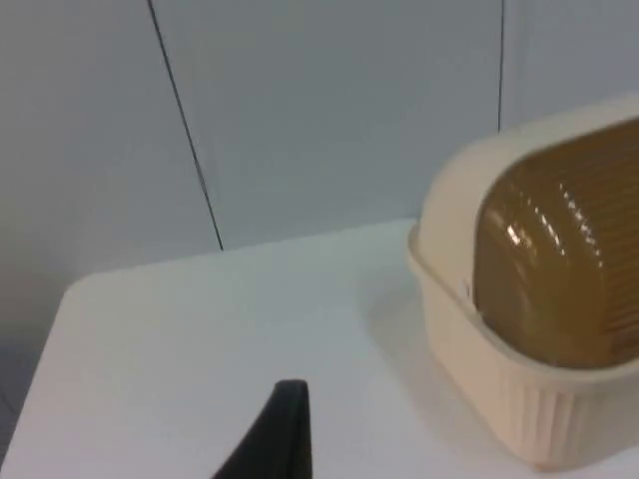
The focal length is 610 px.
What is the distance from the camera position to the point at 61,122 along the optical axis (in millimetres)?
730

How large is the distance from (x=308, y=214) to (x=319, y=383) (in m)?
0.290

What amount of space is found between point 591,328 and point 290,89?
1.507 feet

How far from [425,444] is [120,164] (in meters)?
0.496

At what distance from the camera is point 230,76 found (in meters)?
0.726

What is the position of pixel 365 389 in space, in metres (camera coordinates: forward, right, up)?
(0.614, 0.043, -0.140)

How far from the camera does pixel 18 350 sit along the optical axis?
917mm

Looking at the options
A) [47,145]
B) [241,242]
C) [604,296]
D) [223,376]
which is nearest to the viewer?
[604,296]

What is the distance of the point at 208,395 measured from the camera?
63.5cm

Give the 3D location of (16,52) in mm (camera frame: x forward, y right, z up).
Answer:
(678, -337, 218)

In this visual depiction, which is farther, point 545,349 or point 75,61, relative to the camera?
point 75,61

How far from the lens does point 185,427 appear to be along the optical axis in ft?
1.979

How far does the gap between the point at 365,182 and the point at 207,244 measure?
0.238 m

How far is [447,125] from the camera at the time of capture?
2.638ft

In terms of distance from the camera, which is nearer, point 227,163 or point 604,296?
point 604,296

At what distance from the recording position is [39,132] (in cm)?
73.3

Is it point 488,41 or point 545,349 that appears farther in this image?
point 488,41

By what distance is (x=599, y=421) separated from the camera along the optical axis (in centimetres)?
46.6

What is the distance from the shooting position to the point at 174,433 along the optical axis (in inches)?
23.57

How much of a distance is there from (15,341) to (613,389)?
809 mm

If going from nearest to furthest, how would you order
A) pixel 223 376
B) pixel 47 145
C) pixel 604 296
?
pixel 604 296, pixel 223 376, pixel 47 145

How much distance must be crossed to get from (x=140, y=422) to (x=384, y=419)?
244 mm

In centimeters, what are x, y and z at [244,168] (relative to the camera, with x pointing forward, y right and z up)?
(79.6, -10.3, 10.7)
